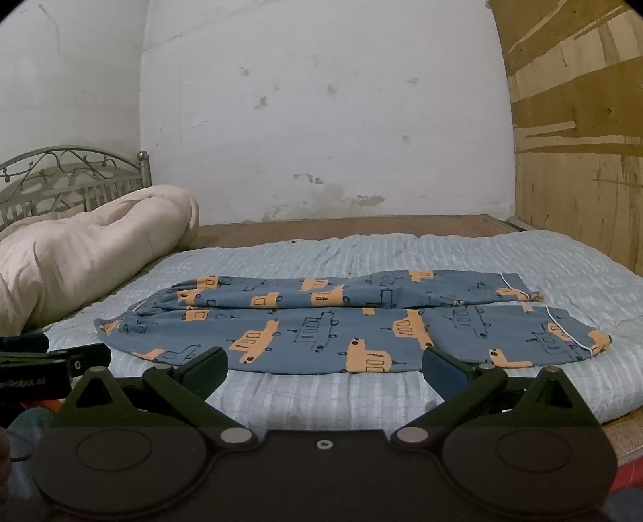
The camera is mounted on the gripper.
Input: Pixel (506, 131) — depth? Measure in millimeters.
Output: 1215 millimeters
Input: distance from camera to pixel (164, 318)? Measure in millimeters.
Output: 385 millimeters
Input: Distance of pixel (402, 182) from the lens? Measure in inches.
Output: 56.7 inches
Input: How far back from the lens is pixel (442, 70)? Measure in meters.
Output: 1.183 meters
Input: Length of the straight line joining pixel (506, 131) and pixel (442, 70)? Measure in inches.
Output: 18.1 inches
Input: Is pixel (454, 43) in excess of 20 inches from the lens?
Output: Yes
